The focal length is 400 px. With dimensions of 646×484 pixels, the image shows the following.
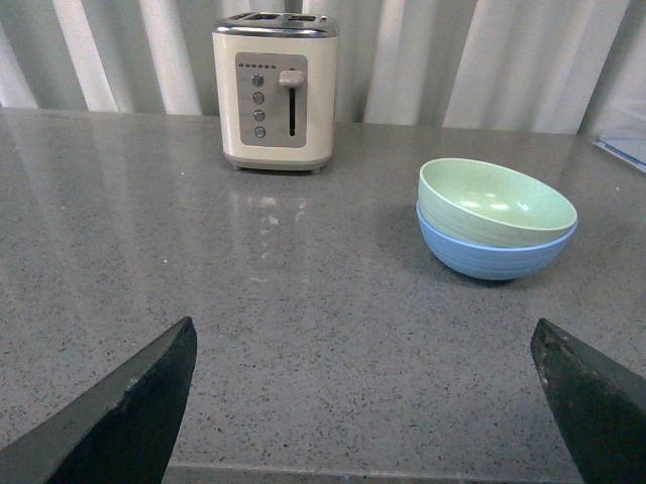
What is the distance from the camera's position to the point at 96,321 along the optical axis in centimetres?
30.6

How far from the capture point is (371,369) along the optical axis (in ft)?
0.910

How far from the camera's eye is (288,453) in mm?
226

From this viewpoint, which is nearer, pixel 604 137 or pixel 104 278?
pixel 104 278

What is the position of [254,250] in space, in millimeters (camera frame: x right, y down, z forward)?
(-66, 2, 395)

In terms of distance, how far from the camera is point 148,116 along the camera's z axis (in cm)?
76.5

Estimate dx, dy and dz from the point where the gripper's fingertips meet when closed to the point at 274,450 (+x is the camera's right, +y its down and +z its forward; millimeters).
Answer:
(-36, 93, 125)

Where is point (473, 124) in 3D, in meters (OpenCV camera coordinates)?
(0.292, -0.239, 0.775)

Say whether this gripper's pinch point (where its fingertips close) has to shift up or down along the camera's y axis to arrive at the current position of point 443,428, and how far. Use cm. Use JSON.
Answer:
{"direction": "down", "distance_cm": 8.8}

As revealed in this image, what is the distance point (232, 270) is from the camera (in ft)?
1.202

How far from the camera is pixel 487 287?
0.358 meters

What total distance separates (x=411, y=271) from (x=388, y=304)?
0.054 meters

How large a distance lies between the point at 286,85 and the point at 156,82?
41.4 cm

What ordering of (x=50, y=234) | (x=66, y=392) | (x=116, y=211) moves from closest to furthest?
1. (x=66, y=392)
2. (x=50, y=234)
3. (x=116, y=211)

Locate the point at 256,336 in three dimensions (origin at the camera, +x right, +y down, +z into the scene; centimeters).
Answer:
(-4.9, 6.6, 30.0)

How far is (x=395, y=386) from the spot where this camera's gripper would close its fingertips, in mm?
183

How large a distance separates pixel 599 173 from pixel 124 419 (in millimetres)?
737

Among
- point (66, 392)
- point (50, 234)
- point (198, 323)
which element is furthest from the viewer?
point (50, 234)

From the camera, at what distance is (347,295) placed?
34.2 centimetres

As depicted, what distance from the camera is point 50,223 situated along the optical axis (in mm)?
425

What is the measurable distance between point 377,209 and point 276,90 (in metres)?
0.187

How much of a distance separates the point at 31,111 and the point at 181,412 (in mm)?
919

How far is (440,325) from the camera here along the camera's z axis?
317 mm

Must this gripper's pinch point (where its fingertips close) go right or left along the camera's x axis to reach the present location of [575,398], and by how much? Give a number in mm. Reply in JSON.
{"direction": "right", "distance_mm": 45}

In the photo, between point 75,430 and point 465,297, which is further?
point 465,297

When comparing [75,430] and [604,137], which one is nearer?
[75,430]

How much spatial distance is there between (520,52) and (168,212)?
65.9 centimetres
